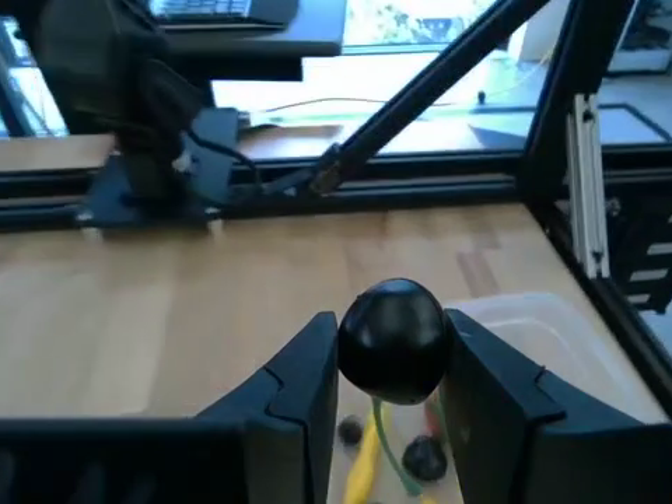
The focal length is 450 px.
the dark round berry at (389, 340) camera depth: 9.7 cm.
the spot at (665, 170) depth from viewpoint: 44.0 cm.
the spot at (352, 438)-the spot at (226, 371) closer to camera: The spot at (352, 438).
viewer distance to the spot at (646, 112): 184.8 cm.
